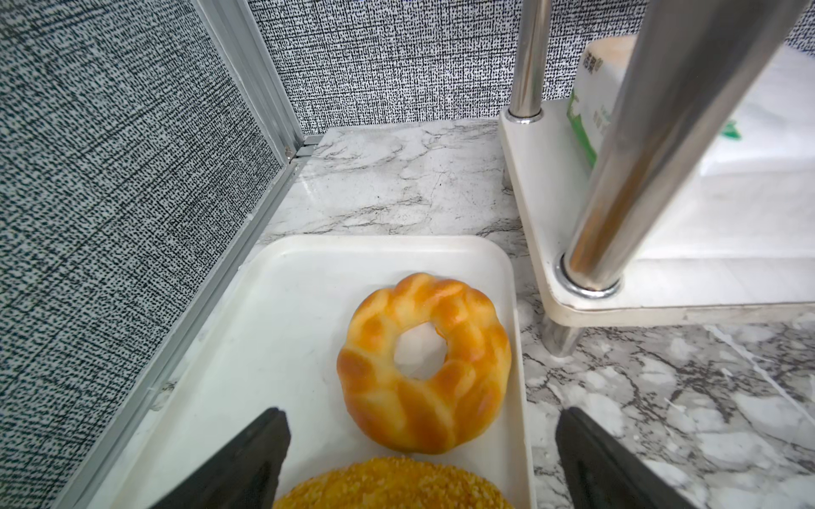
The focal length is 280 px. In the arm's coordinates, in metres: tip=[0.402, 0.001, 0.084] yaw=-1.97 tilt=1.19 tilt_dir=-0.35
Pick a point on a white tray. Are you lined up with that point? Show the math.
White tray: at (282, 308)
Where the gripper would land if lowered straight down: (429, 452)
Error right in the picture: about -0.117 m
Error up in the picture: about 0.096 m
Picture right, in the arm's axes = (cos(yaw), sin(yaw)) = (cos(-1.97), sin(-1.97)) = (-0.389, -0.921)
Picture up, in the arm's axes = (-sin(yaw), cos(yaw)) = (0.921, -0.389)
Move = error right * picture right + error up * picture up = -0.117 * (-0.389, -0.921) + 0.096 * (0.921, -0.389) = (0.134, 0.070) m
Goal = tip + move = (0.402, 0.001) + (0.134, 0.070) = (0.536, 0.071) m
Distance to move = sqrt(0.134^2 + 0.070^2) = 0.151 m
Lined up (within 0.02 m)? 0.151 >= 0.02, so no
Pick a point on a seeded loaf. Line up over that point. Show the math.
Seeded loaf: at (392, 484)
Where the gripper would land if lowered straight down: (429, 452)
Error right in the picture: about -0.015 m
Error up in the picture: about -0.013 m
Picture right, in the arm's axes = (cos(yaw), sin(yaw)) = (cos(-1.97), sin(-1.97)) = (-0.389, -0.921)
Picture up, in the arm's axes = (-sin(yaw), cos(yaw)) = (0.921, -0.389)
Move = error right * picture right + error up * picture up = -0.015 * (-0.389, -0.921) + (-0.013) * (0.921, -0.389) = (-0.006, 0.019) m
Goal = tip + move = (0.402, 0.001) + (-0.006, 0.019) = (0.396, 0.020) m
Distance to move = sqrt((-0.006)^2 + 0.019^2) = 0.01992 m
Lined up to begin with (within 0.02 m)? 0.01992 < 0.02, so yes
